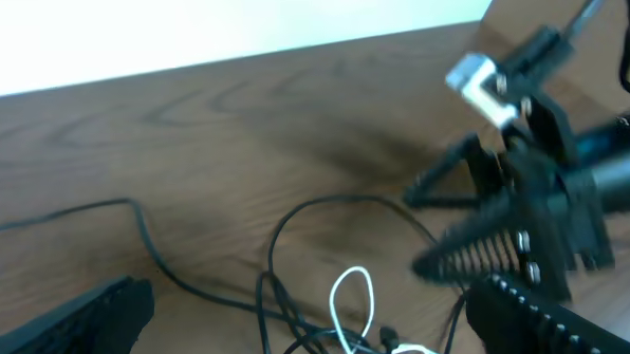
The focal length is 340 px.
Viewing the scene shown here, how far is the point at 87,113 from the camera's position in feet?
1.464

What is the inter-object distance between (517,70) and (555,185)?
66 millimetres

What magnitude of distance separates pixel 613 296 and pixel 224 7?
26.42 inches

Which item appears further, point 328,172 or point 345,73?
point 345,73

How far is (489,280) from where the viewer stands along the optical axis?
0.296 ft

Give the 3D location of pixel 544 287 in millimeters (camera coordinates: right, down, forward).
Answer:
(124, 60, 185)

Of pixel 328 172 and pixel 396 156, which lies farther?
pixel 396 156

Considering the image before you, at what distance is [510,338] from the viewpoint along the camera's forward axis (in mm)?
80

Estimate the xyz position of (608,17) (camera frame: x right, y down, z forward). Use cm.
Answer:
(61.7, -33.6, 71.5)

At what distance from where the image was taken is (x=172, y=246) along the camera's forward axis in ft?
1.186

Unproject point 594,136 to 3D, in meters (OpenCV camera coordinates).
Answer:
(0.171, -0.025, 0.209)

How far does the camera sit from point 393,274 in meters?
0.398

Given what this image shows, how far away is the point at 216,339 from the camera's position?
0.316 meters

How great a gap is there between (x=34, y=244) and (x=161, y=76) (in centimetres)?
29.3

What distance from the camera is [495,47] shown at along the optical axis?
0.848 meters

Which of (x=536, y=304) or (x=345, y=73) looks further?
(x=345, y=73)

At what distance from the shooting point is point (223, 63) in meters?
0.573

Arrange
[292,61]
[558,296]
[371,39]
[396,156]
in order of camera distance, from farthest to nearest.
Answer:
[371,39] > [292,61] > [396,156] > [558,296]

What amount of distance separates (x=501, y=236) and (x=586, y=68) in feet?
2.729

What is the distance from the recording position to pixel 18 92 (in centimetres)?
44.4

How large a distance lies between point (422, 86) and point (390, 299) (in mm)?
439

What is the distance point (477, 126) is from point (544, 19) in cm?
42.5

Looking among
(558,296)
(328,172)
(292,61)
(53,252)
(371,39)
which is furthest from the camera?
(371,39)
